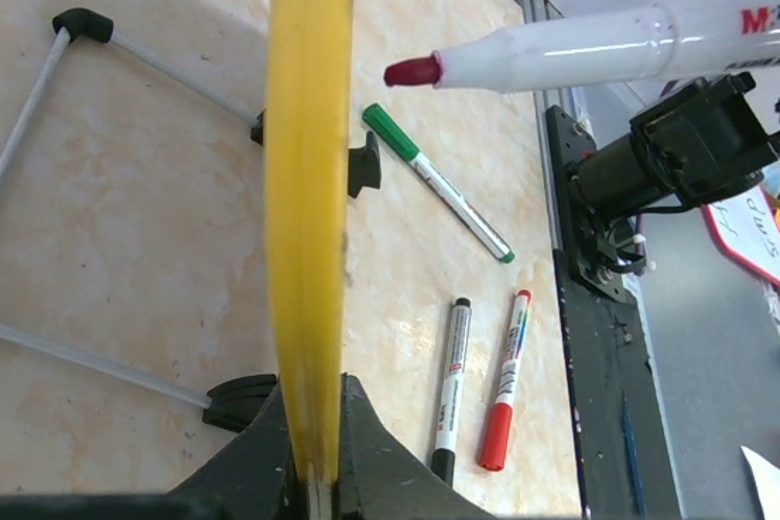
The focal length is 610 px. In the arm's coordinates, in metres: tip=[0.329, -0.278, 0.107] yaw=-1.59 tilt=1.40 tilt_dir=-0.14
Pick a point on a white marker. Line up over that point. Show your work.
White marker: pixel (735, 30)
Spot straight below the gripper: (167, 469)
Error right in the image ≈ -0.007 m (measured parallel to the ground, though from here the point appears right of the landing spot)
Error up in the image ≈ 0.015 m
Image right, in the arm's axes = (cos(yaw), sin(yaw)) = (cos(-1.59), sin(-1.59)) = (-0.019, -1.000)
Image up, in the arm's axes = (-sin(yaw), cos(yaw)) = (1.000, -0.019)
Move = error right × image right + error up × image up = -0.007 × (-0.019, -1.000) + 0.015 × (1.000, -0.019) = (0.015, 0.007) m
New position = tip + move = (0.329, -0.278) + (0.015, 0.007) = (0.344, -0.271) m
Distance to move = √(0.015² + 0.007²) = 0.017 m
Lined up before moving (within 0.02 m)? 0.017 < 0.02, so yes
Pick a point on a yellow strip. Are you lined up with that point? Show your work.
Yellow strip: pixel (307, 101)
Spot straight below the gripper: (167, 469)
Error right in the image ≈ -0.057 m (measured parallel to the ground, though from here the point appears right of the landing spot)
Error up in the image ≈ -0.007 m (measured parallel to the ground, though from here the point appears above the landing spot)
Image right, in the arm's axes = (cos(yaw), sin(yaw)) = (cos(-1.59), sin(-1.59)) = (-0.019, -1.000)
Image up, in the arm's axes = (-sin(yaw), cos(yaw)) = (1.000, -0.019)
Move = error right × image right + error up × image up = -0.057 × (-0.019, -1.000) + (-0.007) × (1.000, -0.019) = (-0.006, 0.057) m
New position = tip + move = (0.329, -0.278) + (-0.006, 0.057) = (0.323, -0.221) m
Distance to move = √((-0.006)² + 0.057²) = 0.057 m
Lined up (within 0.02 m)? 0.057 ≥ 0.02, so no
